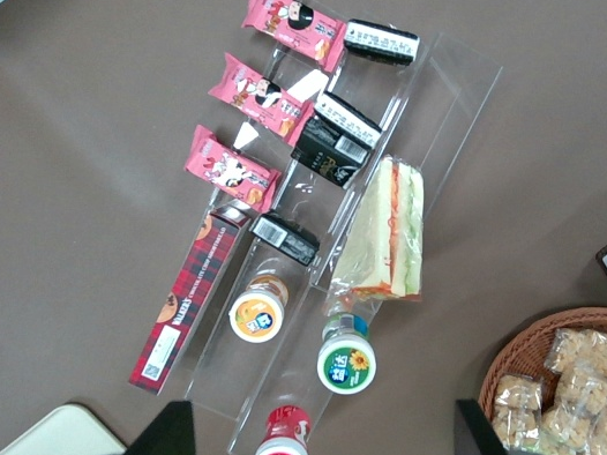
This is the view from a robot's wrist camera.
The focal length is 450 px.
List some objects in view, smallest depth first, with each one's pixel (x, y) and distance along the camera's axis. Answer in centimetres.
1. wrapped sandwich: [381, 258]; 37.5 cm
2. red plaid box: [208, 255]; 50.5 cm
3. pink snack packet: [241, 87]; 51.2 cm
4. pink snack packet: [246, 180]; 53.4 cm
5. wrapped rice snack: [569, 429]; 59.7 cm
6. wrapped rice snack: [512, 390]; 62.2 cm

